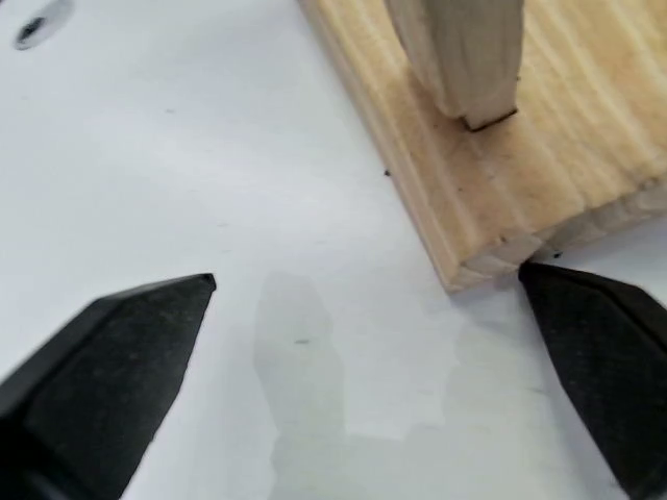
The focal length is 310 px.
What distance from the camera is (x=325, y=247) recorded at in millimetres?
119

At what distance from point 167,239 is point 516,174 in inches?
5.16

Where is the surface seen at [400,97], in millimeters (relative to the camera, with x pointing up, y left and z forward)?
(48, -16, 90)

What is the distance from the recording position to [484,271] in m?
0.09

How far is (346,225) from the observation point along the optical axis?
0.12 metres

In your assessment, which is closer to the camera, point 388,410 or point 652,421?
point 652,421

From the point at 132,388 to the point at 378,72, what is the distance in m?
0.10

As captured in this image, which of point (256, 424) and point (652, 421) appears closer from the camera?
point (652, 421)

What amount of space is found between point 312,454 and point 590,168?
0.359 feet

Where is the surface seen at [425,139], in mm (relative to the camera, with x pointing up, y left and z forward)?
(34, -21, 84)

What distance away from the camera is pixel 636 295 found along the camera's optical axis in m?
0.07

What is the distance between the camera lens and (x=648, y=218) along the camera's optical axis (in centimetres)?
9.1

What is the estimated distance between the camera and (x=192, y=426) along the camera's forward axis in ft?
0.36

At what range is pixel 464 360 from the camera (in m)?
0.10

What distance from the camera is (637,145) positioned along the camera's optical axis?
0.07m

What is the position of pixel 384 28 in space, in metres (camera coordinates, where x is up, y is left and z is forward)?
(0.074, -0.012, 0.098)

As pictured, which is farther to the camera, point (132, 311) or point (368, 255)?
point (368, 255)

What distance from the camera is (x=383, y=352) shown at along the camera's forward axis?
105mm

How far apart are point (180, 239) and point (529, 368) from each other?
137mm

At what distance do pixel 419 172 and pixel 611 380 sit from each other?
0.06 meters

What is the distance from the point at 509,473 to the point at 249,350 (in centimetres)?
8.8
